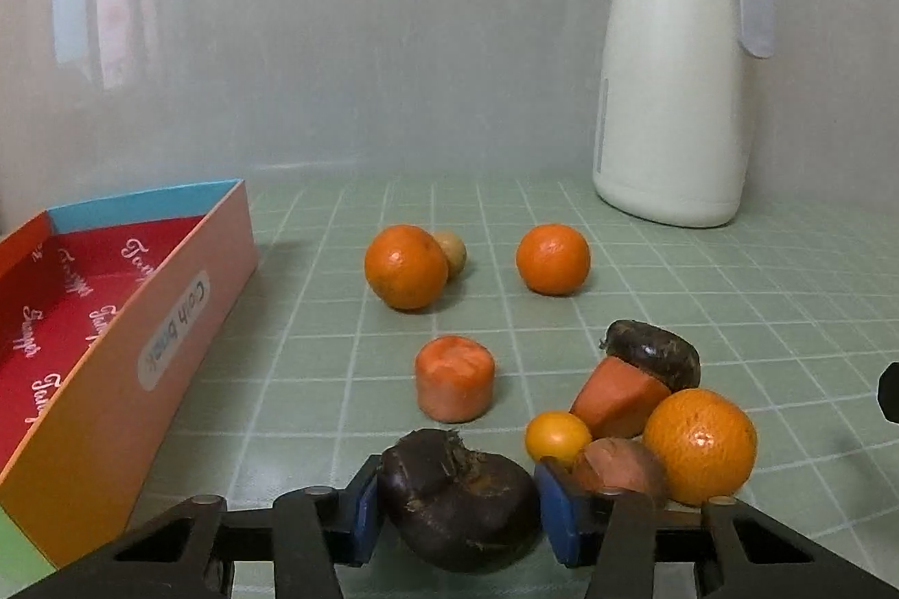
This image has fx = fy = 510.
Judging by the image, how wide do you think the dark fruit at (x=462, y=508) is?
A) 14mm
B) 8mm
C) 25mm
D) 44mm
D) 44mm
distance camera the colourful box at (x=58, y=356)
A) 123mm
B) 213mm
B) 213mm
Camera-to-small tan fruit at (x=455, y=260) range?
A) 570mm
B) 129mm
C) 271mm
C) 271mm
